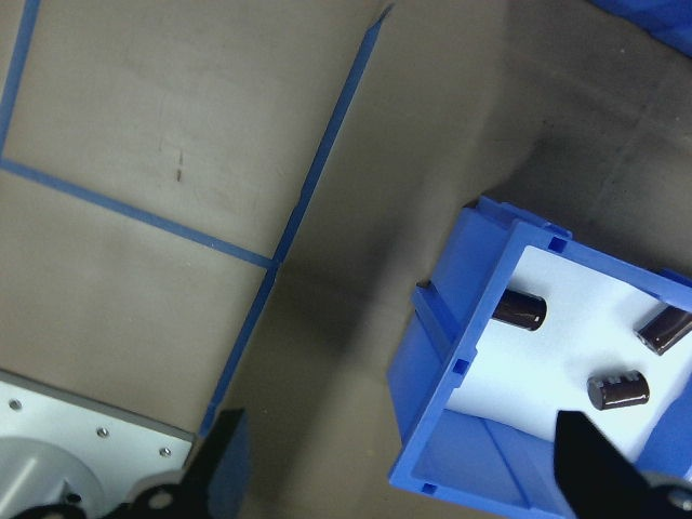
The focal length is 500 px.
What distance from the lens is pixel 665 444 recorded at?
482 mm

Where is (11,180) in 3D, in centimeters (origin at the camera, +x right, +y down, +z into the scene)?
(-27.7, -6.5, 40.7)

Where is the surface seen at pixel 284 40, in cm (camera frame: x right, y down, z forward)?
(-5.1, -17.2, 39.1)

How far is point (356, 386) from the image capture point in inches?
18.98

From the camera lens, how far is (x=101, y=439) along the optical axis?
0.470m

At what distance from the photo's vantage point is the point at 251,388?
47.5 cm

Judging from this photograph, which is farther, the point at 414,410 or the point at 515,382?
the point at 515,382

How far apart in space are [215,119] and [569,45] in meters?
0.293

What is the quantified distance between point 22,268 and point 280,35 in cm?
29.4

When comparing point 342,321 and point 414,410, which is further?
point 342,321

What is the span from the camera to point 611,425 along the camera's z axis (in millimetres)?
495

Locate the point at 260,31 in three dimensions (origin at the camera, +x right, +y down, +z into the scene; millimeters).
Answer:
(-70, -177, 388)

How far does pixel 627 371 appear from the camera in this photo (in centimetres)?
47.2

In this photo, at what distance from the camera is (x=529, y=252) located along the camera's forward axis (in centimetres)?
43.4

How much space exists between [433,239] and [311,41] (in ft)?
0.631

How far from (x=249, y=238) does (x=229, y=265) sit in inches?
1.19

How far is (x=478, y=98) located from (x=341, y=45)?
4.72 inches

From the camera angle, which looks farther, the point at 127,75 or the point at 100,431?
the point at 100,431

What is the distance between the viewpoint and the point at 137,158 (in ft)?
1.342

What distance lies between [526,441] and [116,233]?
415mm

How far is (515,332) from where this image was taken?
1.500 feet
